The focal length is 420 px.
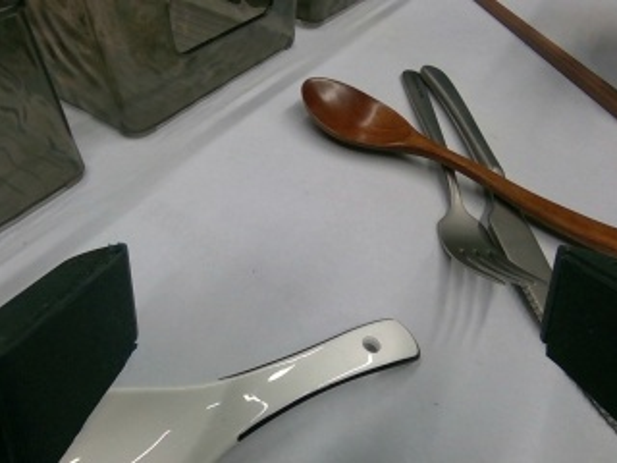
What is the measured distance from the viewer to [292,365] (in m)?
0.137

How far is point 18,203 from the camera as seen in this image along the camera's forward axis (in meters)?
0.171

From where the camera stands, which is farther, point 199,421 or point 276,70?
point 276,70

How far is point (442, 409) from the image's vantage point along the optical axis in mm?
138

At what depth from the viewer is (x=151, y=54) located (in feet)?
0.645

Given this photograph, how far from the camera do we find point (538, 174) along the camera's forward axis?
0.733 feet

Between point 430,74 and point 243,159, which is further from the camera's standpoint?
point 430,74

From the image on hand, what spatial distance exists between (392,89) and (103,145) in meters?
0.176

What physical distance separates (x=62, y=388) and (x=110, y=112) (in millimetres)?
181

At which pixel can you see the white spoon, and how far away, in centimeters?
(278,384), 13.4 centimeters

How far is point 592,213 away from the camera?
20.6 cm

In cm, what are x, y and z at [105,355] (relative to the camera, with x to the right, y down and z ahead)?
(-3.6, 2.2, 7.4)

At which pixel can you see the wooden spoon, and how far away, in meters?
[477,172], 0.200 meters

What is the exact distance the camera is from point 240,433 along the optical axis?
0.127 metres

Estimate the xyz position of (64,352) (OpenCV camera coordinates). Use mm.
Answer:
(-37, 19, 63)

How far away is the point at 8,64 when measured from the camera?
0.472ft

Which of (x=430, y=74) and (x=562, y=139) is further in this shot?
(x=430, y=74)

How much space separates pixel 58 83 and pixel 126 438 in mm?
194

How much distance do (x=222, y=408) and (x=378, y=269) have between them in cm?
8.1
